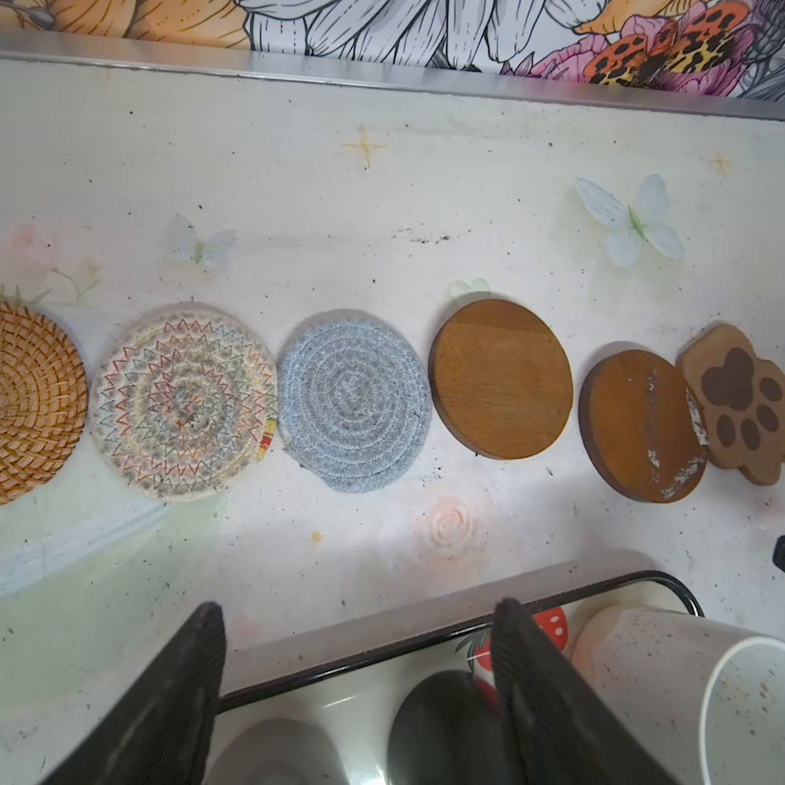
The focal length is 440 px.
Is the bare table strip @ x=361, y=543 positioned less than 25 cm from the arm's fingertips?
yes
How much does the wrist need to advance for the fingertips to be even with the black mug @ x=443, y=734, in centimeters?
around 5.7 cm
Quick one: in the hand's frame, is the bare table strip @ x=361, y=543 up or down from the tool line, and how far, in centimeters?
12.0 cm down
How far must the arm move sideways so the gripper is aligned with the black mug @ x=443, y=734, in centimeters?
4.2 cm right
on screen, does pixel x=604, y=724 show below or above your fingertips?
below
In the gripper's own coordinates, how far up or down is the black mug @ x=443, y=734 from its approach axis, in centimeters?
15.3 cm down
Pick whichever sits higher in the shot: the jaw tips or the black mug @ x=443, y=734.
the jaw tips
